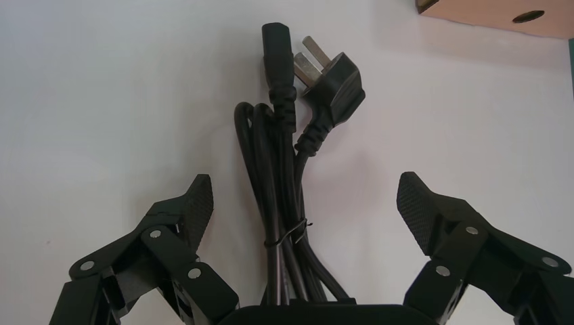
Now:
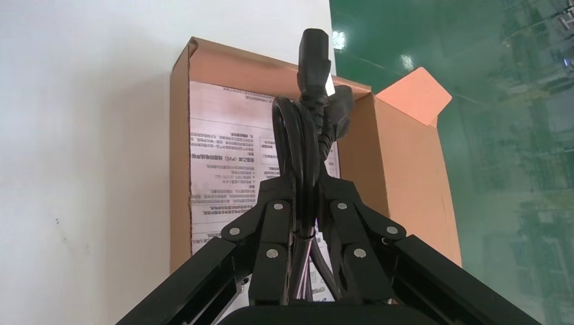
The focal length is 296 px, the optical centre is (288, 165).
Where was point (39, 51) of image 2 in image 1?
out of view
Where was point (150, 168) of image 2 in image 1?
out of view
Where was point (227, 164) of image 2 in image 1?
out of view
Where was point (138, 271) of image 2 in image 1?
out of view
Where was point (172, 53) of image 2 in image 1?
out of view
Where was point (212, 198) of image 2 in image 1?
out of view
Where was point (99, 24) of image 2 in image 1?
out of view
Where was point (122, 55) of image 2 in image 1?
out of view
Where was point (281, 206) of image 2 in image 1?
on the gripper
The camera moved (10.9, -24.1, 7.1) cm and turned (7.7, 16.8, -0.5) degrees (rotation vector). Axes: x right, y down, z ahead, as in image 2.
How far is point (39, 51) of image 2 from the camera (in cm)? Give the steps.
Same point in image 1: out of view, so can't triangulate
Estimated depth ~ 17.8 cm
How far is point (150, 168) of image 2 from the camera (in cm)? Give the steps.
Same point in image 1: out of view, so can't triangulate
Estimated depth ~ 20.7 cm
